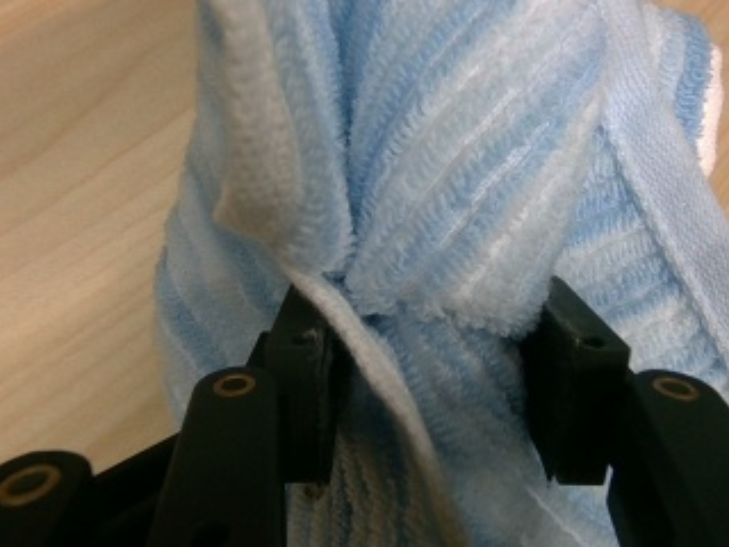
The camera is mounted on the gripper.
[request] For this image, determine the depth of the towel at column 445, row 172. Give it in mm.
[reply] 82mm.
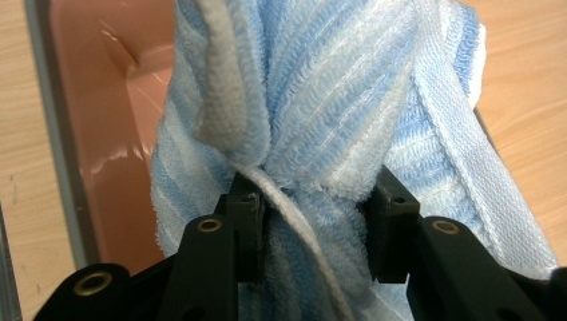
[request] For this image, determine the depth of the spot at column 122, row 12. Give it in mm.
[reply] 188mm.
